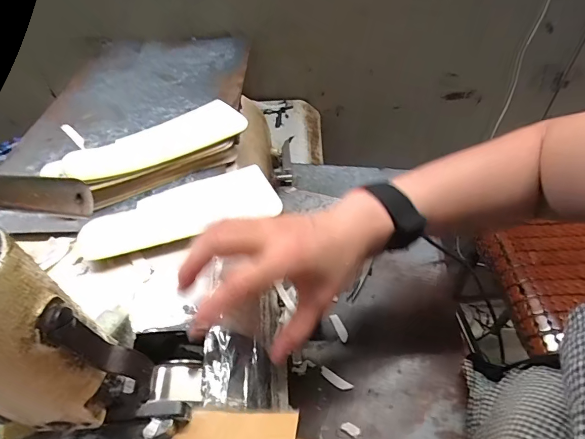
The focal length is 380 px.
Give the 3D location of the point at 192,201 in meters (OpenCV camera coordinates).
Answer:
(-0.094, -0.017, 0.356)

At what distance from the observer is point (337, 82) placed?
28.54 inches

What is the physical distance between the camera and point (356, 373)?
39.2cm

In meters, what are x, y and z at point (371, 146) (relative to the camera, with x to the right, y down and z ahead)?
(0.181, -0.168, 0.876)

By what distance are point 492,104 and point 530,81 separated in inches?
2.71

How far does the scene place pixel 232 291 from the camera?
9.62 inches

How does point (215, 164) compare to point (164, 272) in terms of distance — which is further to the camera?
point (215, 164)

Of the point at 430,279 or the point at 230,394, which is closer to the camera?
the point at 230,394

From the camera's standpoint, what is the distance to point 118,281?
1.038ft

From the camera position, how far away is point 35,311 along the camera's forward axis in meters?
0.139

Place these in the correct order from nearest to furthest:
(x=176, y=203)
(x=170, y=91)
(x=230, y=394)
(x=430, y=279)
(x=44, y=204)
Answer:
(x=44, y=204)
(x=230, y=394)
(x=176, y=203)
(x=430, y=279)
(x=170, y=91)

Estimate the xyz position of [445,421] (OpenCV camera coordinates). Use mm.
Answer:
(145, 192, 363)

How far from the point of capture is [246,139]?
44.3 centimetres

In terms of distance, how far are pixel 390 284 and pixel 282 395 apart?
0.179 meters

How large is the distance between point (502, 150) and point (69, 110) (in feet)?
1.614

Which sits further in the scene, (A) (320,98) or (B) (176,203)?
(A) (320,98)

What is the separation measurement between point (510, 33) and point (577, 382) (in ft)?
3.585

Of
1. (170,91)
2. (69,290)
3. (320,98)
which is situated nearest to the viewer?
(69,290)

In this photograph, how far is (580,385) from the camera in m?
0.190

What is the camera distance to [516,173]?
1.089ft

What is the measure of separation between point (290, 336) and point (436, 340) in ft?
0.739

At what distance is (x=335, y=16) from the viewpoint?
0.576m

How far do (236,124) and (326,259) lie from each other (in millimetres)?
190
